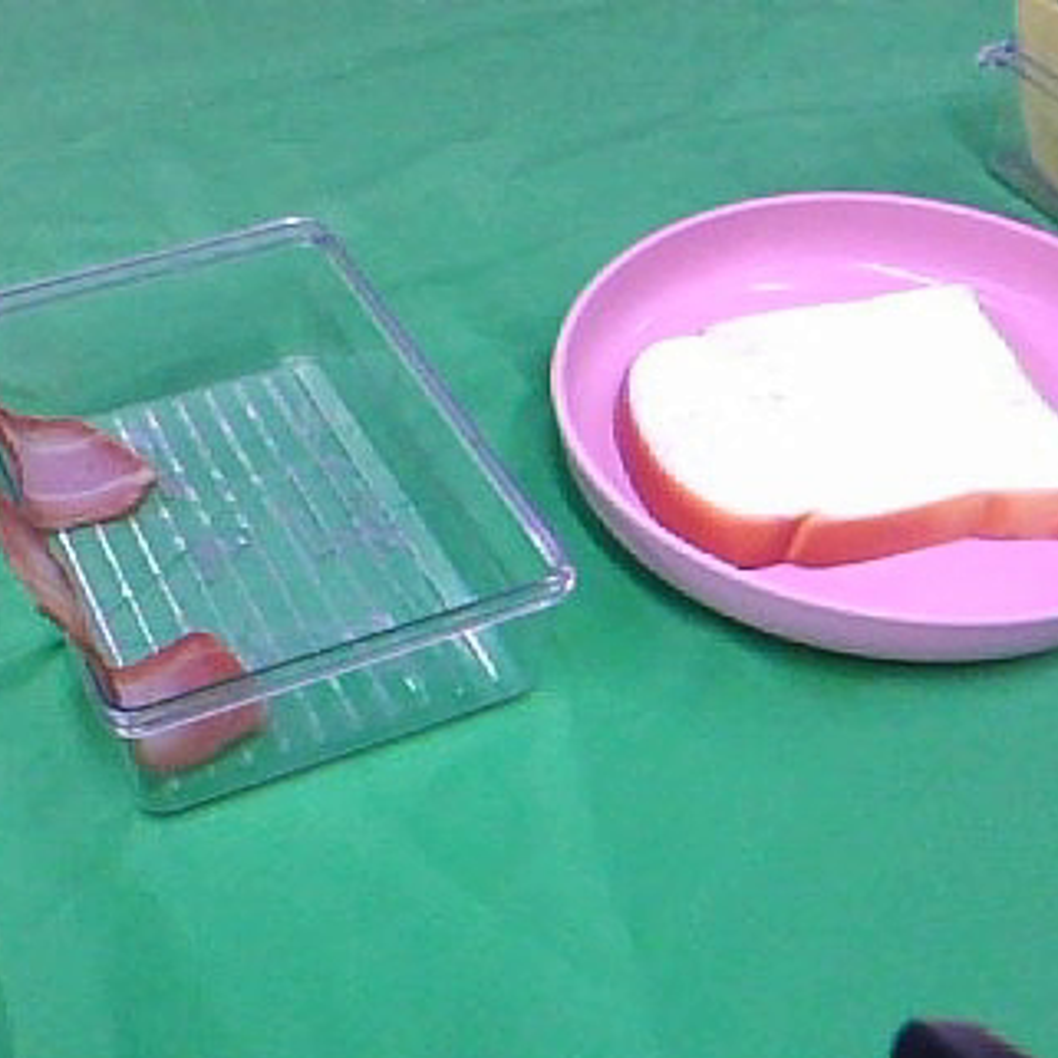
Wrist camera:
### If this photo were rotated a quarter turn anticlockwise, which part would the bacon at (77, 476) end up in, bottom or top?
bottom

### Is a small rightward camera yaw a good way to centre the bacon?
no

